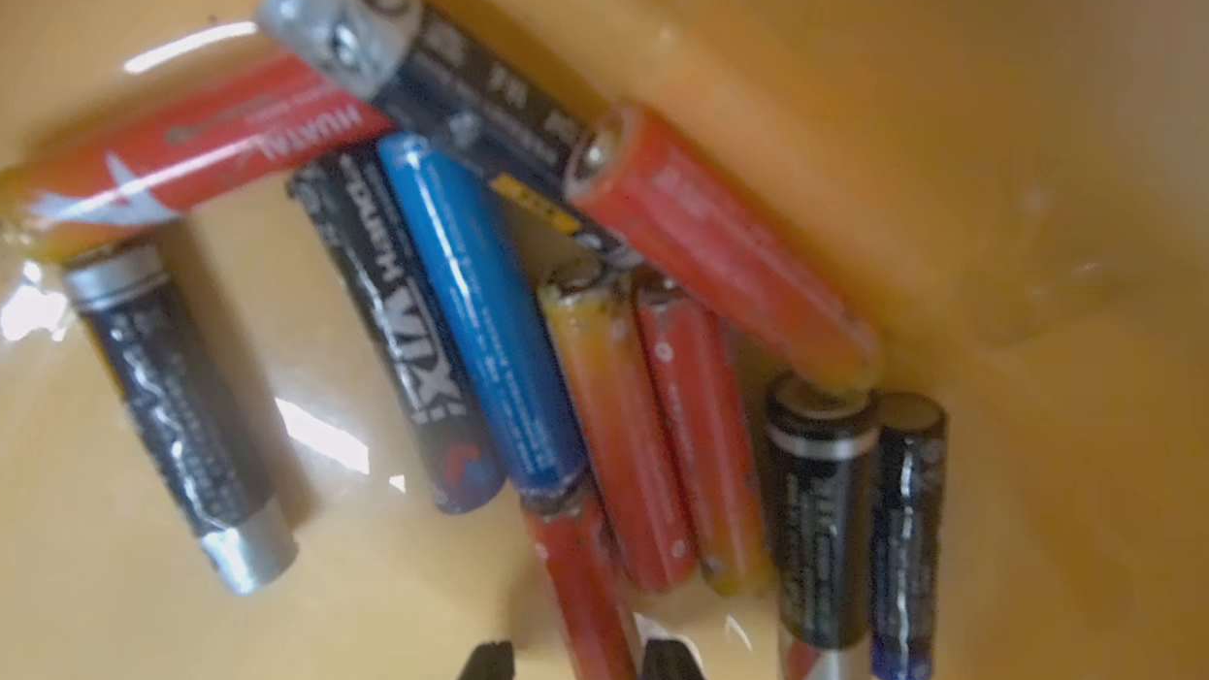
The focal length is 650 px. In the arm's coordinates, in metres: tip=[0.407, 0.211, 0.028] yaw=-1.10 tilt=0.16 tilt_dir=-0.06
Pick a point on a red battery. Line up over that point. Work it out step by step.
Red battery: pixel (592, 618)
Where the gripper would land: (580, 671)
Error right in the picture ≈ 0.002 m
Error up in the picture ≈ 0.010 m
Picture right, in the arm's axes = (cos(yaw), sin(yaw)) = (cos(-1.10), sin(-1.10)) = (0.454, -0.891)
Picture up, in the arm's axes = (-sin(yaw), cos(yaw)) = (0.891, 0.454)
Move = error right × picture right + error up × picture up = 0.002 × (0.454, -0.891) + 0.010 × (0.891, 0.454) = (0.010, 0.003) m
Target = tip + move = (0.407, 0.211) + (0.010, 0.003) = (0.417, 0.214) m
Distance to move = √(0.010² + 0.003²) = 0.010 m
Already lined up (within 0.02 m)? 0.010 < 0.02, so yes
